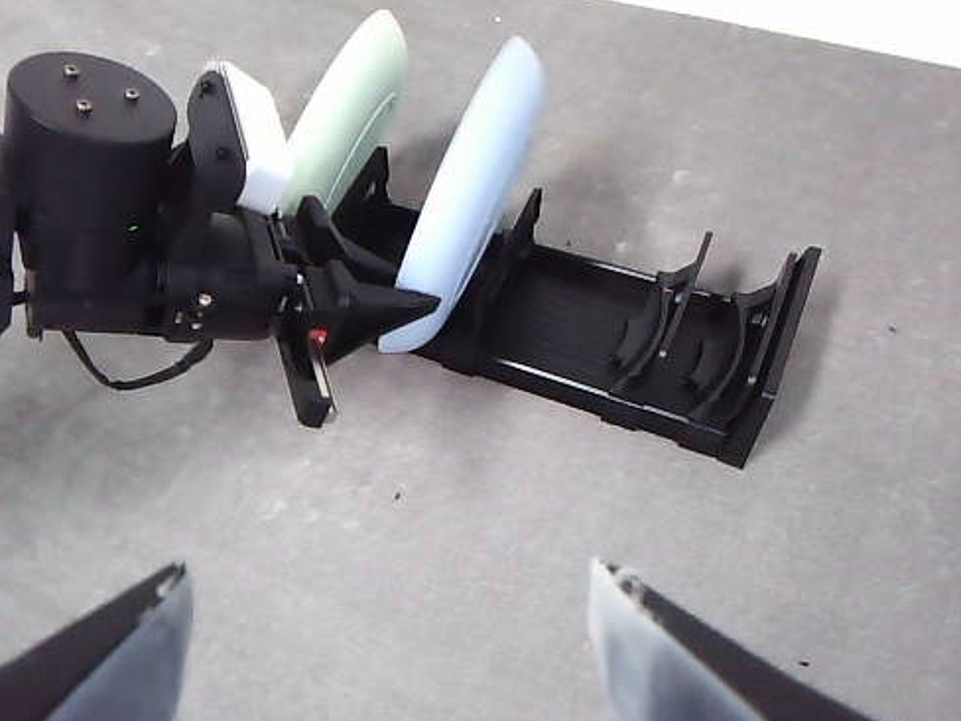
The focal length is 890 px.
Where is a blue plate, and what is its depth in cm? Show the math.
Position in the image: (461, 182)
Edge pixels: (405, 351), (529, 46)
Apparent span = sqrt((529 - 405)^2 + (351 - 46)^2) = 329 px
Actual span: about 17.8 cm
Distance = focal length * actual span / apparent span = 890 * 17.8 / 329 = 48.2 cm
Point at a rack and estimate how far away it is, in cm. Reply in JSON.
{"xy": [629, 349], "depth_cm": 58.3}
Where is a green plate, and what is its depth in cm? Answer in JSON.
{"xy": [349, 111], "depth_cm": 50.3}
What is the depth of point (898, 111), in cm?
69.1
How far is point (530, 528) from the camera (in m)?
0.539
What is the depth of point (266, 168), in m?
0.382
